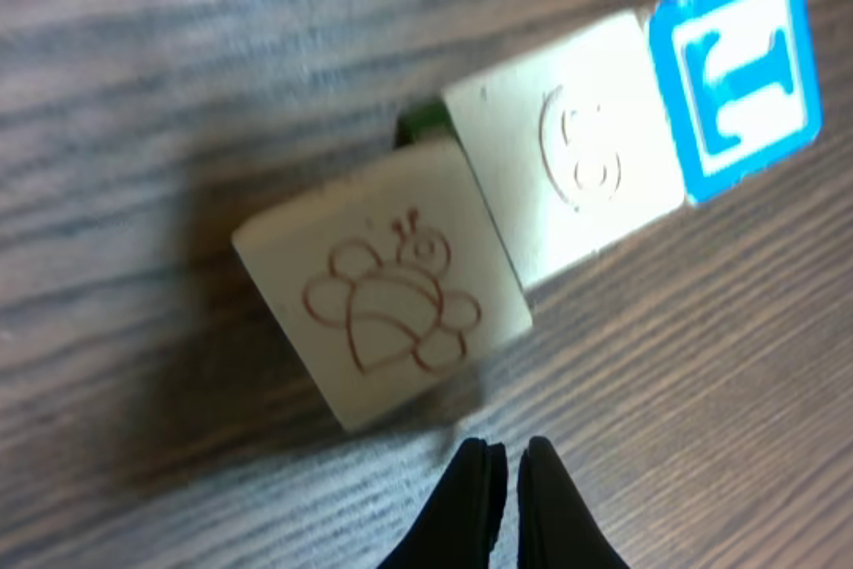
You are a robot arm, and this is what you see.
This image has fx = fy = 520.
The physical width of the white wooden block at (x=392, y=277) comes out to 0.030 m.
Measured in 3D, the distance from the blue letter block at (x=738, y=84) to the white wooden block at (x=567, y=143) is 0.030 m.
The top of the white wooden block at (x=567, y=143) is 0.030 m above the table.
